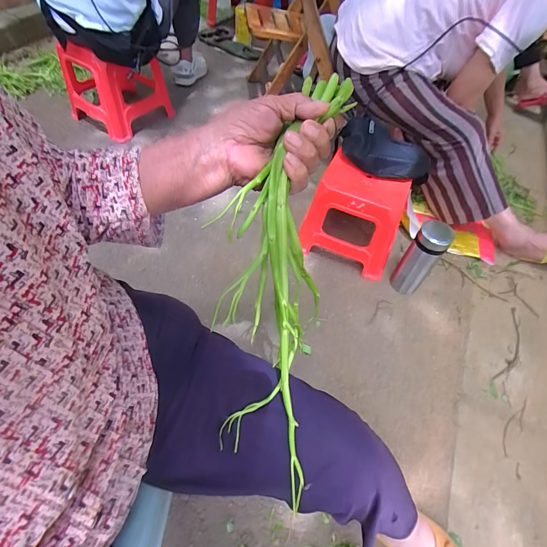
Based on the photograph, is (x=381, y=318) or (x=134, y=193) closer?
(x=134, y=193)

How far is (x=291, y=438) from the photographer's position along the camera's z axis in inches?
14.07

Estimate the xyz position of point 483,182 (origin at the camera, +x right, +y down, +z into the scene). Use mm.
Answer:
(610, -264, 997)

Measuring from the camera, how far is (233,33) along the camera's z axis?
197.4 cm

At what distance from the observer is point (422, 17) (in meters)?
0.897

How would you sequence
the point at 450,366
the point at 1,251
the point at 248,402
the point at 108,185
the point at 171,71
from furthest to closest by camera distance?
the point at 171,71, the point at 450,366, the point at 248,402, the point at 108,185, the point at 1,251

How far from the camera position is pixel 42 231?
0.820ft

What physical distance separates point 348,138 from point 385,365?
61.5 cm

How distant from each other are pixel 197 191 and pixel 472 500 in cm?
81.9

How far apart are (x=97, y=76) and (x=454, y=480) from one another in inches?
63.00

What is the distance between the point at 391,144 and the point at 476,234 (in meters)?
0.477

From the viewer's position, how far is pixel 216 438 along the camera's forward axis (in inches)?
14.81

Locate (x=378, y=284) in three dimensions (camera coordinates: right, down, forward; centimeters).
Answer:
(31.1, 3.2, 101.8)

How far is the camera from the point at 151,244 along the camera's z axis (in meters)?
0.383

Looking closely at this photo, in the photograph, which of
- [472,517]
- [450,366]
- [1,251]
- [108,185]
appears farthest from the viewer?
[450,366]

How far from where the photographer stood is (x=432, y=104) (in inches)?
37.89

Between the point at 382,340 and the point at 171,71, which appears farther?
the point at 171,71

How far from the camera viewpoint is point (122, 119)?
4.243 feet

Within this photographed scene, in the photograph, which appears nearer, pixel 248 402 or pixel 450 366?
pixel 248 402

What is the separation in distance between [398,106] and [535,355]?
0.779 metres

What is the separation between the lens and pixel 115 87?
48.31 inches

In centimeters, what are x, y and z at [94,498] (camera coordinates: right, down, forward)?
(-13.6, 17.1, 26.0)

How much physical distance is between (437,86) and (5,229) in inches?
47.43
